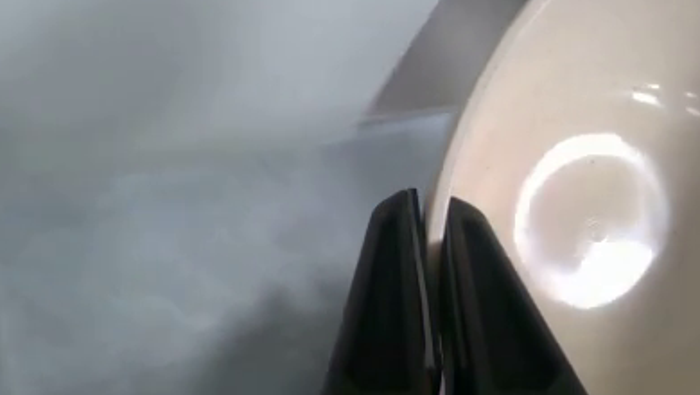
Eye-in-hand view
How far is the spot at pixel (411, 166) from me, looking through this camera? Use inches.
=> 33.2 in
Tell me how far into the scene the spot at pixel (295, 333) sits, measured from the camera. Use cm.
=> 76.1 cm
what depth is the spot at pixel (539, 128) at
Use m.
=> 0.164 m
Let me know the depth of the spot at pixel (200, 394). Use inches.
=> 28.4 in
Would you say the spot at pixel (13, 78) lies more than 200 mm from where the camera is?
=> Yes
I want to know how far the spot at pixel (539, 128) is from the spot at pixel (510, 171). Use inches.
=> 0.6 in
